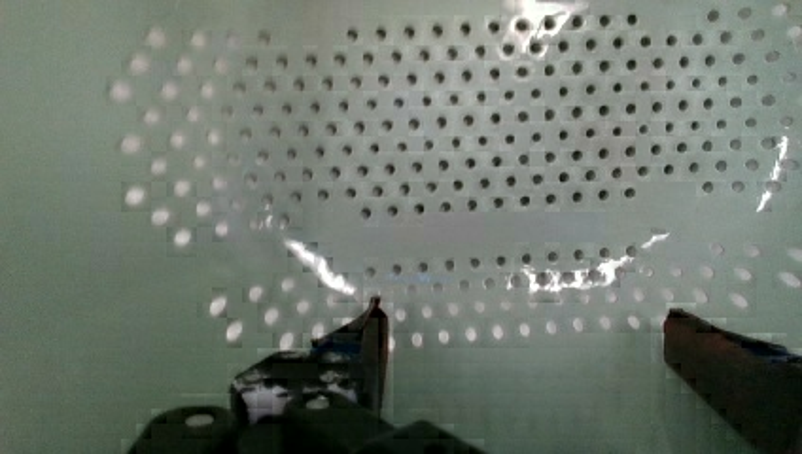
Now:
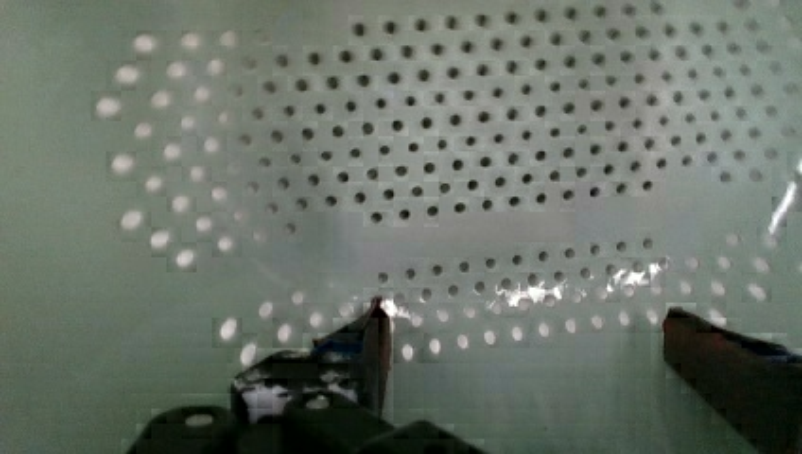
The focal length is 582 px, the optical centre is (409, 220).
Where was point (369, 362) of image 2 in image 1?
on the gripper
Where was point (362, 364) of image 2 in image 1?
on the gripper
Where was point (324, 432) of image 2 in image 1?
on the gripper
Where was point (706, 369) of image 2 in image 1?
on the gripper
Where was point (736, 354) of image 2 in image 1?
on the gripper
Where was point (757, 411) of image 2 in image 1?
on the gripper
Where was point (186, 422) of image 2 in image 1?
on the gripper
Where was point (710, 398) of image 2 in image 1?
on the gripper
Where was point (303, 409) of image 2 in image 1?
on the gripper
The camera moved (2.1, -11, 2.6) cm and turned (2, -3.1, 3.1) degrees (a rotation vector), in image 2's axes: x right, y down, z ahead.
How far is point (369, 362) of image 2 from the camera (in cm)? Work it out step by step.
Match in image 1: it moves with the camera, so can't triangulate
Depth by eye ≈ 12.4 cm
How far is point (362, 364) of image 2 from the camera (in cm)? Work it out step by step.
Match in image 1: it moves with the camera, so can't triangulate
Depth by eye ≈ 11.9 cm
